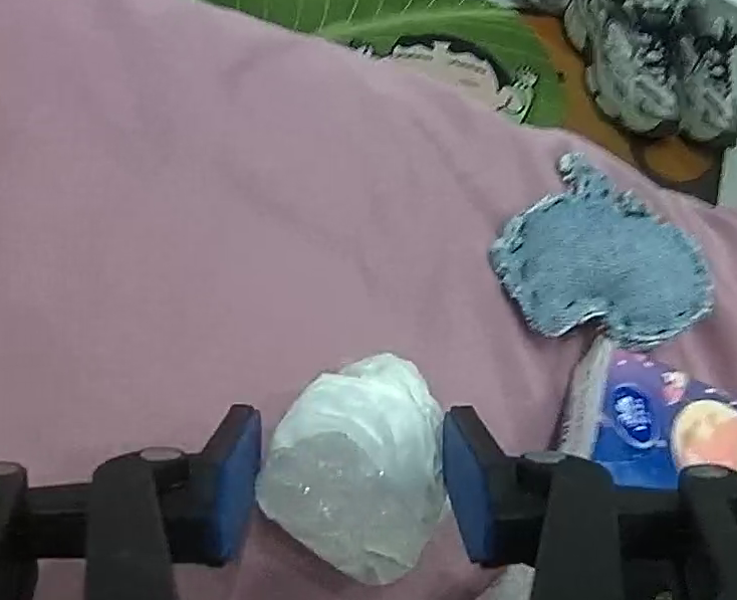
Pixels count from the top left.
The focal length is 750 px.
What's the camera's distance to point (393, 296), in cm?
20.7 cm

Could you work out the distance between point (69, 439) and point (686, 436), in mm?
157 mm

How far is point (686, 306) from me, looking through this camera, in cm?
20.6 cm

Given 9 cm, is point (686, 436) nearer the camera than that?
no

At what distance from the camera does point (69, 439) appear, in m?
0.170 m

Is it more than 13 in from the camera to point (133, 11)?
no

